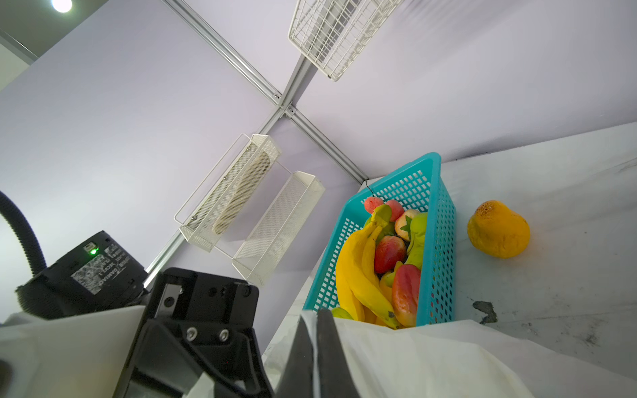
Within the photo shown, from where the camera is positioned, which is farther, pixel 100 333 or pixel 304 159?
pixel 304 159

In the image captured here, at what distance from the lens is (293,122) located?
799 millimetres

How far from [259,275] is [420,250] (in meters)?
0.420

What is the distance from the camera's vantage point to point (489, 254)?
311mm

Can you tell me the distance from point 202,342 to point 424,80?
0.488 metres

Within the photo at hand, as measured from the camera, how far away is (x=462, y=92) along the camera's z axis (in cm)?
39.9

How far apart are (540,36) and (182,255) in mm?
847

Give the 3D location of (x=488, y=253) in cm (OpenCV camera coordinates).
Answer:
(22.7, 6.7, 31.0)

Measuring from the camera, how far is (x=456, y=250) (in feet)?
1.225

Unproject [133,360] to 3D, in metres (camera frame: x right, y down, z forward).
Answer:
(-0.099, 0.081, 0.121)

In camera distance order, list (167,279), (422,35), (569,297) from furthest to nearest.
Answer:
(422,35), (569,297), (167,279)

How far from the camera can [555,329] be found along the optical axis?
237mm

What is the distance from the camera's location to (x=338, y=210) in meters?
0.850

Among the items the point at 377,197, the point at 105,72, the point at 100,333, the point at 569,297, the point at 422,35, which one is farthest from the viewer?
the point at 105,72

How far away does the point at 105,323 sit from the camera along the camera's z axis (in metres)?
0.126

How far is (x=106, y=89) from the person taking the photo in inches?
23.84

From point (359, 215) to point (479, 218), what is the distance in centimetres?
29.1

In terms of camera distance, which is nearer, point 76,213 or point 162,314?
point 162,314

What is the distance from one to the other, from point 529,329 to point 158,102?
89.8 cm

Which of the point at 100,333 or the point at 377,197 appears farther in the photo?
the point at 377,197

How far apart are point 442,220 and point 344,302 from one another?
20.2 cm

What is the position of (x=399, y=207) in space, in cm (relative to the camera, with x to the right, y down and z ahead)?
(16.4, 1.6, 46.6)

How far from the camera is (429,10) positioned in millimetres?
331
